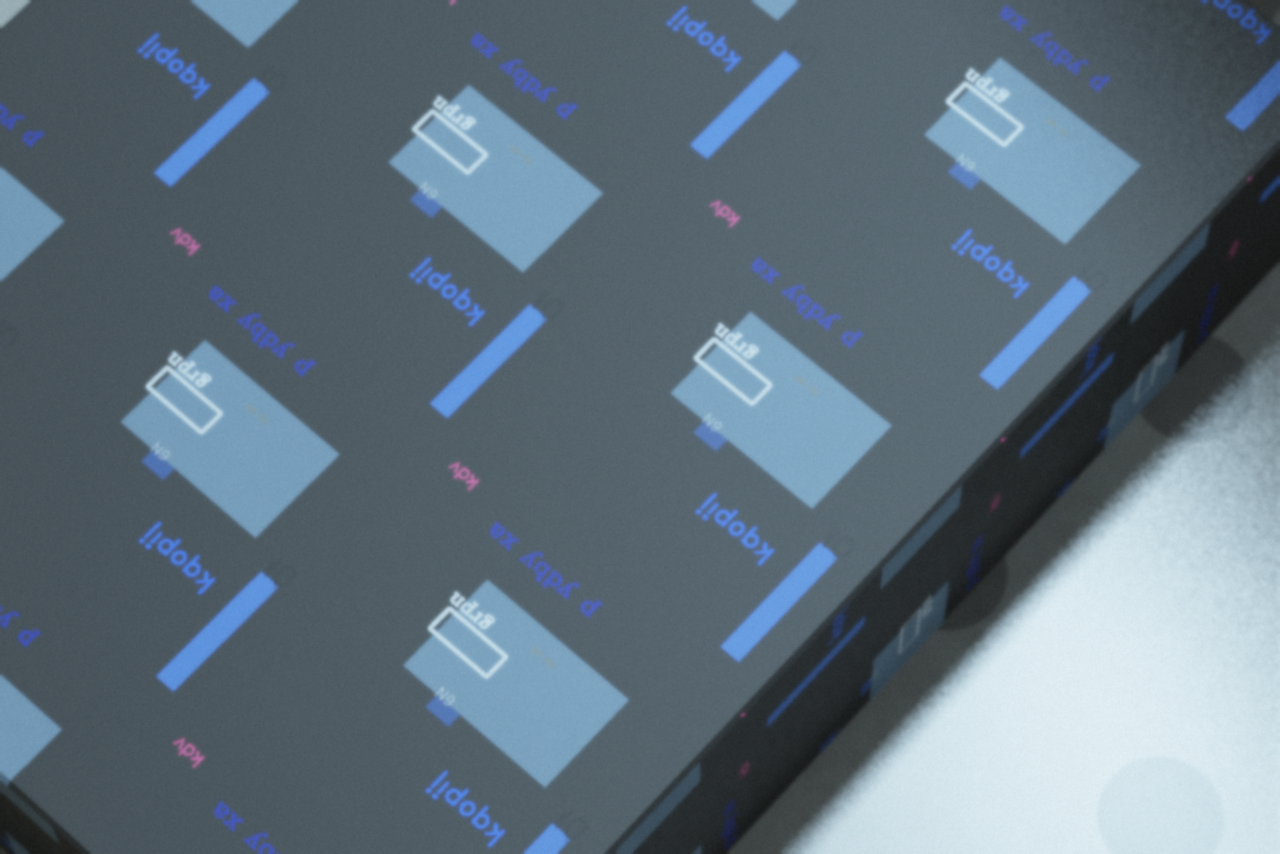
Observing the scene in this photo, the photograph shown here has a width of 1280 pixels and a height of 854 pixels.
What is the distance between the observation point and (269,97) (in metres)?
0.64

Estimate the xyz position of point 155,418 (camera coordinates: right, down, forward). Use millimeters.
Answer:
(-70, -1, 615)

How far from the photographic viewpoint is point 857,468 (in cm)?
61.0

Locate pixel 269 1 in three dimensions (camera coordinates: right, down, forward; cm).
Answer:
(-5.6, -6.4, 64.2)

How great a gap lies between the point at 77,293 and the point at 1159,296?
159 mm

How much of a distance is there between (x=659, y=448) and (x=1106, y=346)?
2.70 inches

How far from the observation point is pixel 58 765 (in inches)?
23.39

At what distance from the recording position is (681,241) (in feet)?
2.05

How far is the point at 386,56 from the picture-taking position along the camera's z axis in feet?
2.09

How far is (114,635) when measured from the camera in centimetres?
60.2

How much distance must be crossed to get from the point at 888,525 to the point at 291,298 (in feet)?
0.31

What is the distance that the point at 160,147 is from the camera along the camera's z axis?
63.3 centimetres

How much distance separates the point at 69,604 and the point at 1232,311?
196 millimetres

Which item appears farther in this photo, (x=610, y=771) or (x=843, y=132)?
(x=843, y=132)

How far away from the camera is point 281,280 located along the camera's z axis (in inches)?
24.55

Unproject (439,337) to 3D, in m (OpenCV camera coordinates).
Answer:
(-0.029, -0.013, 0.619)

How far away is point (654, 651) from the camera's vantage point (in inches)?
23.60

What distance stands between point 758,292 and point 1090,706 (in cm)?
8.8

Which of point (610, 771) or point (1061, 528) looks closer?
point (610, 771)

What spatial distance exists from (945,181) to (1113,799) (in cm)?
9.9
